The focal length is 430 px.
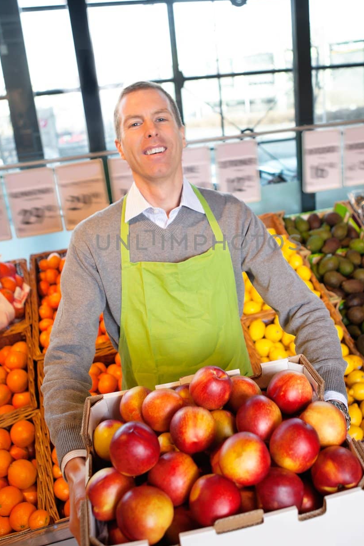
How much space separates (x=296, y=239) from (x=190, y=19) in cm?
324

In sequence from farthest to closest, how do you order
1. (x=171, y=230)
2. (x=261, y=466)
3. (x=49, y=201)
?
(x=49, y=201), (x=171, y=230), (x=261, y=466)

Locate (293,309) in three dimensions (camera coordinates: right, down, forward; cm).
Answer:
(41, 13, 157)

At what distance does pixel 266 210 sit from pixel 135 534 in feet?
15.7

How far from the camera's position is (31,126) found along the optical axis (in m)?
3.81

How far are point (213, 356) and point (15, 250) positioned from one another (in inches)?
128

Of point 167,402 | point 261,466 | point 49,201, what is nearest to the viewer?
point 261,466

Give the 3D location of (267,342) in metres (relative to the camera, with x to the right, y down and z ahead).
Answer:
(0.49, 0.40, 2.49)

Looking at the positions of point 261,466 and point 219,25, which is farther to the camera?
point 219,25

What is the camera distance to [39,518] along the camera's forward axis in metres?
1.82

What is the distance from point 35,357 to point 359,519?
1.88m

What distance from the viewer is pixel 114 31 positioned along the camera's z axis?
186 inches

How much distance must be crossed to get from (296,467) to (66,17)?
396 cm

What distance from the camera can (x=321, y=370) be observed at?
4.51ft

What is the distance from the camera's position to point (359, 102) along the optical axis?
24.5 feet

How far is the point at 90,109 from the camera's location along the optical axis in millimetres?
3843

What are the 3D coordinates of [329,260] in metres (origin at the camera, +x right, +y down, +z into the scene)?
(0.99, -0.09, 2.85)

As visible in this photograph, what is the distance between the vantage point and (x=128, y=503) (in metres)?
0.78

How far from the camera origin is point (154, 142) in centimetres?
149

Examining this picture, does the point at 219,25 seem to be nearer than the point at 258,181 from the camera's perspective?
No

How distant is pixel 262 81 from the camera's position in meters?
5.78

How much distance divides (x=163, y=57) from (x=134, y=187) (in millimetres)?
3934

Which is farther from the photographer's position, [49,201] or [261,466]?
[49,201]
